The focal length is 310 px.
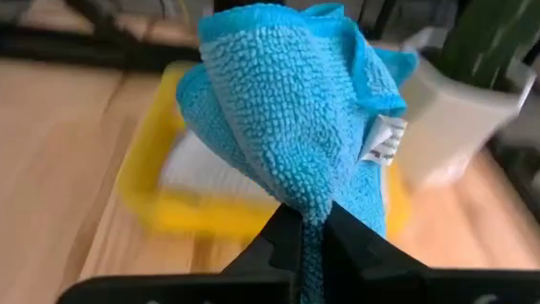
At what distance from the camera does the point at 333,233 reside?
0.076 meters

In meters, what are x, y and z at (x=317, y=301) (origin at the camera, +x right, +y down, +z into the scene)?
(0.014, 0.044, 0.089)

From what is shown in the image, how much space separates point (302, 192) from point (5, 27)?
526mm

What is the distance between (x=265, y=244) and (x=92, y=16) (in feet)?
1.396

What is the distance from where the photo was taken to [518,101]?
0.288m

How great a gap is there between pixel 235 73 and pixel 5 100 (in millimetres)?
404

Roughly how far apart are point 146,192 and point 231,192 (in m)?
0.068

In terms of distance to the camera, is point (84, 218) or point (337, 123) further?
point (84, 218)

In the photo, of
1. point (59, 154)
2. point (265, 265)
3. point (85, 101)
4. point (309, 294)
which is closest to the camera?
point (265, 265)

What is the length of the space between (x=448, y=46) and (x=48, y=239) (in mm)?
428

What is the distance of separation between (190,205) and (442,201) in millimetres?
296

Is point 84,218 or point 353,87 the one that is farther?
point 84,218

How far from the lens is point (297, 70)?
0.317 ft

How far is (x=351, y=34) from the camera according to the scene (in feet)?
0.366

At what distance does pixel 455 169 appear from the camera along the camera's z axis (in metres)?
0.374

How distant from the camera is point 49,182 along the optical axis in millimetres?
304

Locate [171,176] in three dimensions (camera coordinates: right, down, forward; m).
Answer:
(-0.080, 0.020, 0.256)

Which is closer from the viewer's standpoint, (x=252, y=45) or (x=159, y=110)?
(x=252, y=45)

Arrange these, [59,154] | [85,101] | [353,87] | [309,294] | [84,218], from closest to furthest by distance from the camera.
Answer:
[309,294] < [353,87] < [84,218] < [59,154] < [85,101]

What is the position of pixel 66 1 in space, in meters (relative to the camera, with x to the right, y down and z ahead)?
(-0.240, -0.177, 0.372)

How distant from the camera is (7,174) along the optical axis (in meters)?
0.303

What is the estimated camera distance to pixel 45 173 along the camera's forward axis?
0.310m

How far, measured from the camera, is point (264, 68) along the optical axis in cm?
9.4
